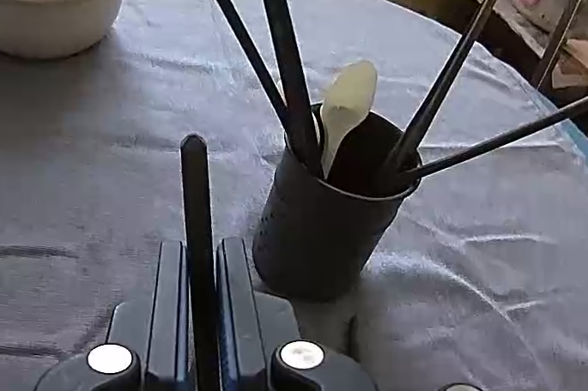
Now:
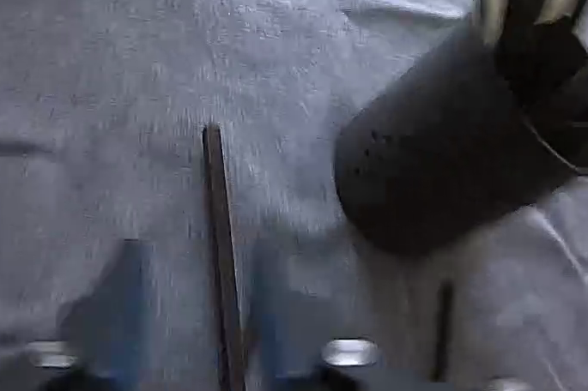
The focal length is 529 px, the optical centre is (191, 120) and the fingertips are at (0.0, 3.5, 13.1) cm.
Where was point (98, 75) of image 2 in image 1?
[95, 210]
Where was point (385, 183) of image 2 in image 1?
[274, 250]
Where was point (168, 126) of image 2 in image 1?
[142, 236]
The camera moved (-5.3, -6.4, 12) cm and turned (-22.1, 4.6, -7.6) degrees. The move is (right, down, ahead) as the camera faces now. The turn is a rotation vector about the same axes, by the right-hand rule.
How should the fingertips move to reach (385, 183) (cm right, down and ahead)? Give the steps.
Same point in image 1: (274, 250)
Lens distortion: small
Corrected for the turn = (274, 250) rotated by (22.1, -4.6, 7.6) degrees = (225, 50)
Disparity in x = 225 - 385 = -160 px
Pixels from centre = 225 - 191 = 34 px
Depth = (focal length * move right - pixels from centre * move ahead) / disparity = (529 * (-5.3) - 34 * 12) / (-160) = (-2803.7 - 408) / (-160) = -3211.7 / (-160) = 20.1 cm
Right of the camera: about 7.8 cm
Down from the camera: about 2.5 cm
Offset = (right, down, depth) - fingertips = (7.8, 2.5, 20.1) - (0.0, 3.5, 13.1) = (7.8, -1.0, 7.0) cm
Would the fingertips close on that exact spot? no
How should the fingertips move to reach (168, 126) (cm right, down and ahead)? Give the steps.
Same point in image 1: (142, 236)
Lens distortion: small
Corrected for the turn = (142, 236) rotated by (22.1, -4.6, 7.6) degrees = (97, 19)
Disparity in y = 19 - 126 = -107 px
Pixels from centre = 19 - 120 = -101 px
Depth = (focal length * move down - pixels from centre * move ahead) / disparity = (529 * (-6.4) - (-101) * 12) / (-107) = (-3385.6 - (-1212)) / (-107) = -2173.6 / (-107) = 20.3 cm
Right of the camera = (x - centre x) * depth / focal length = (168 - 191) * 20.3 / 529 = -0.9 cm
Down from the camera = (y - centre y) * depth / focal length = (126 - 120) * 20.3 / 529 = 0.2 cm
Offset = (right, down, depth) - fingertips = (-0.9, 0.2, 20.3) - (0.0, 3.5, 13.1) = (-0.9, -3.3, 7.2) cm
Would the fingertips close on that exact spot? no
